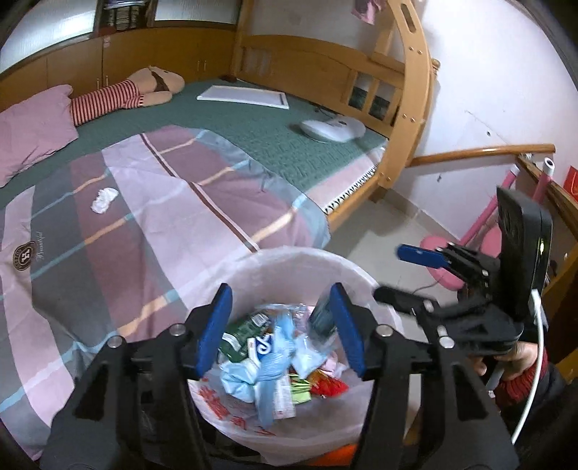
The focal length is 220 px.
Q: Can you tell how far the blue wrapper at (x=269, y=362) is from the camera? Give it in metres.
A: approx. 0.256 m
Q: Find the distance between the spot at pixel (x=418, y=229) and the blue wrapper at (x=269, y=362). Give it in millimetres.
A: approx. 1289 mm
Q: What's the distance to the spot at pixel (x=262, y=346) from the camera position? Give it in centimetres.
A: approx. 29.0 cm
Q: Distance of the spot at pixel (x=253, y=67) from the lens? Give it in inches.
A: approx. 53.7 in
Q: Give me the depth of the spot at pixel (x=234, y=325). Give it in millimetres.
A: approx. 328 mm
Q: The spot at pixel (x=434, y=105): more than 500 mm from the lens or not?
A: yes
